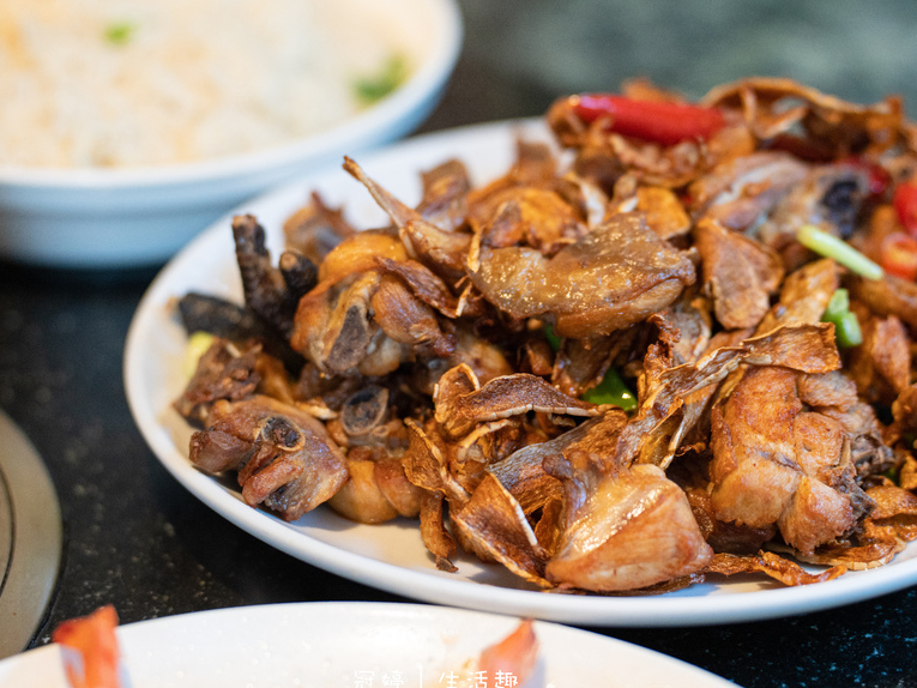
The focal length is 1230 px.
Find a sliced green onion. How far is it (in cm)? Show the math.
Position in the image: (838, 251)
Edges: (798, 229), (882, 276)
Size in the image = √((882 − 798)² + (276 − 229)²) = 96 px
Real size ≈ 2.6 cm
Distance from the camera = focal length × real size / size in the image = 1230 × 2.6 / 96 = 33.3 cm
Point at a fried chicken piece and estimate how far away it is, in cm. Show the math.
Position in the image: (589, 278)
Edges: (476, 288), (694, 269)
Size in the image = √((694 − 476)² + (288 − 269)²) = 219 px
Real size ≈ 5.3 cm
Distance from the camera = focal length × real size / size in the image = 1230 × 5.3 / 219 = 29.8 cm
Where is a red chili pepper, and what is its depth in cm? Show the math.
Position in the image: (650, 118)
Edges: (573, 106), (722, 127)
Size in the image = √((722 − 573)² + (127 − 106)²) = 150 px
Real size ≈ 4.5 cm
Distance from the camera = focal length × real size / size in the image = 1230 × 4.5 / 150 = 36.9 cm
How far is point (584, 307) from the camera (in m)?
0.29
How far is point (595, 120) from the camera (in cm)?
37.3
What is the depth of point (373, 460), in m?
0.31
